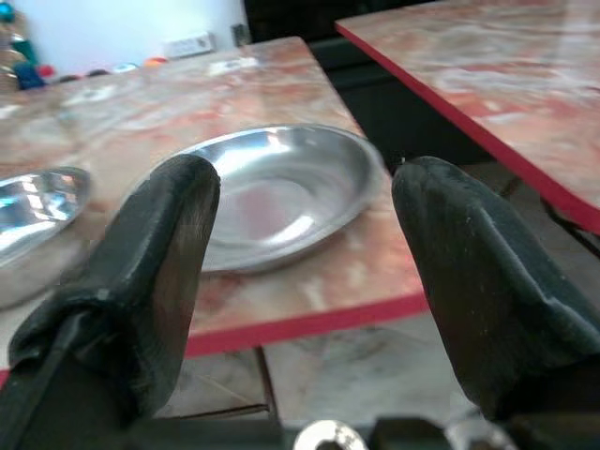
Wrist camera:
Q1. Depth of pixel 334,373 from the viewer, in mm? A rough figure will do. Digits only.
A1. 966

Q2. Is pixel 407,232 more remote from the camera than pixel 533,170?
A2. No

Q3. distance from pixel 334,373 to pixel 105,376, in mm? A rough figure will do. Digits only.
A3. 985

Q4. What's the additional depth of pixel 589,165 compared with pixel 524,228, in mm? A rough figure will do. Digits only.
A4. 198

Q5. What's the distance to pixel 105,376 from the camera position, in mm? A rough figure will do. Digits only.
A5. 61

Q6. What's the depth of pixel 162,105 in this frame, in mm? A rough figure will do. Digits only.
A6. 604

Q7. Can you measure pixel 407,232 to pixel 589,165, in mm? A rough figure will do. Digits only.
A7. 243

